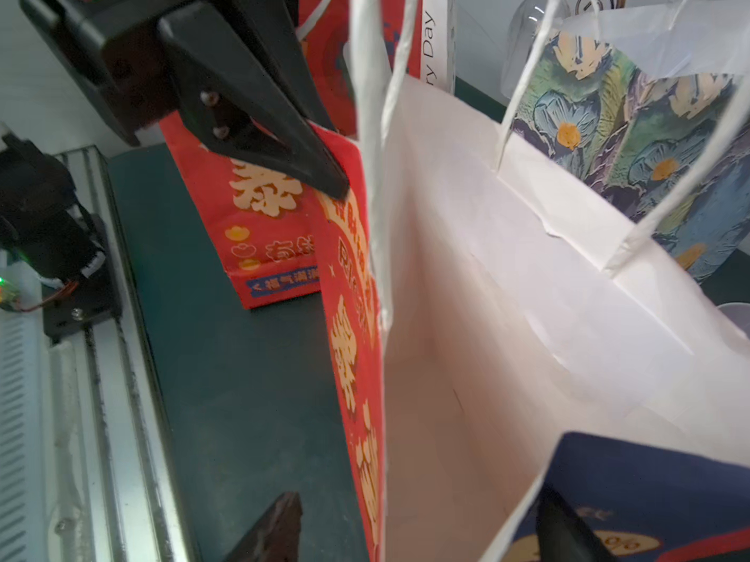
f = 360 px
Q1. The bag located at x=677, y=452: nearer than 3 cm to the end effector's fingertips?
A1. No

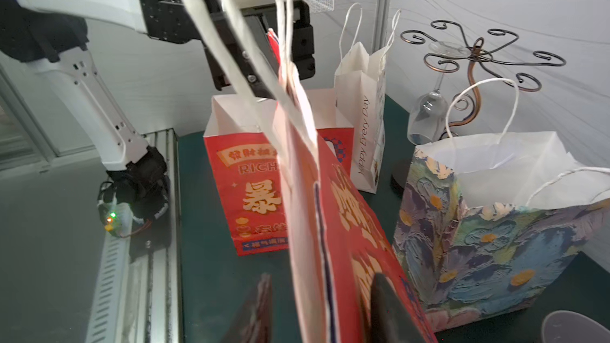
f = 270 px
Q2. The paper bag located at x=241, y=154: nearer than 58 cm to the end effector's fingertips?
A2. Yes

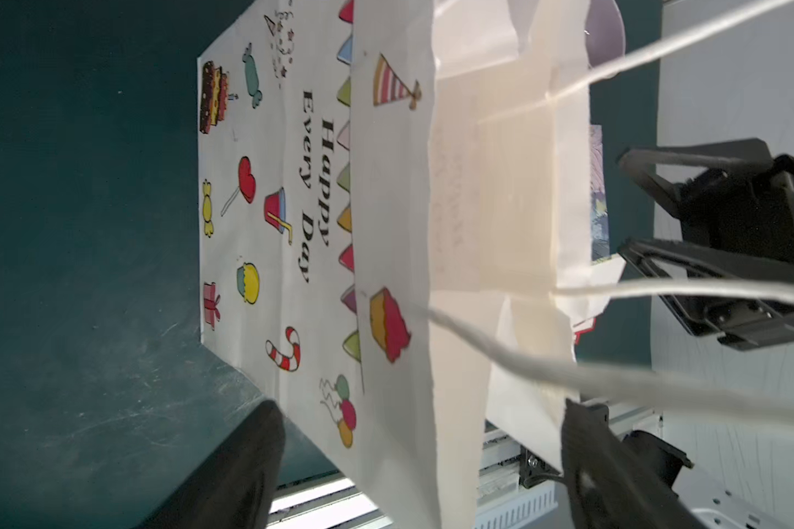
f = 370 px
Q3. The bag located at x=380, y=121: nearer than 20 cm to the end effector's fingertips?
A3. Yes

